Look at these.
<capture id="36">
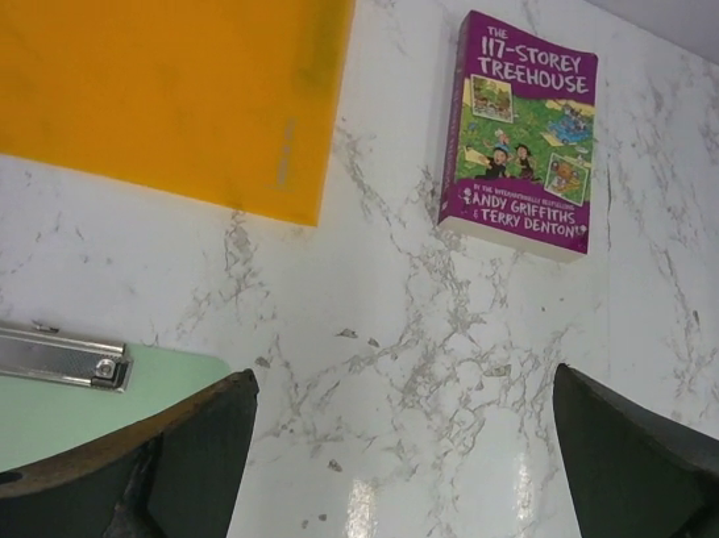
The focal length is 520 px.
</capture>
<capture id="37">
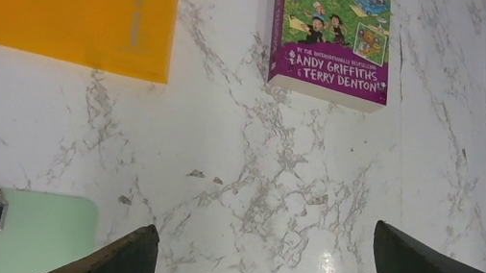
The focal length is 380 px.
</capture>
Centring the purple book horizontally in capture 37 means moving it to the left.
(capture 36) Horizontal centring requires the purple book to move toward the left.
